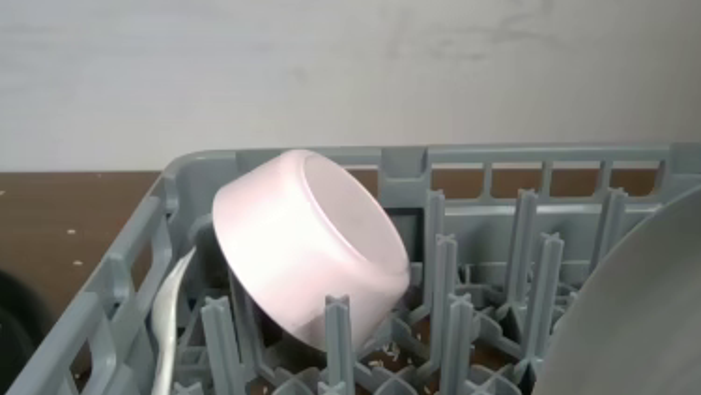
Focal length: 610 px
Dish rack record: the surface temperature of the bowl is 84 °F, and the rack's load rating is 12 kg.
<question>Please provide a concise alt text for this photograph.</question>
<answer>A pale bowl rests at an angle in a grey dish rack beside a light-coloured utensil.</answer>
<question>What distance separates the surface at (294, 379) from the bowl seen at (311, 249)? Use cm.</question>
<answer>8.0</answer>
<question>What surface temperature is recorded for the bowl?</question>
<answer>84 °F</answer>
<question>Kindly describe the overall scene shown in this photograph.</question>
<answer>A grey plastic rack with upright prongs stands on a brown surface in front of a pale wall. A pale bowl is tilted among the prongs, with a light-coloured utensil near the left side of the rack. A smooth grey curved object fills the lower right, and a dark shape is visible at the left edge.</answer>
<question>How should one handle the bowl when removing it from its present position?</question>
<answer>Grip the bowl firmly by its rim or side and lift it upwards, clear of the upright prongs.</answer>
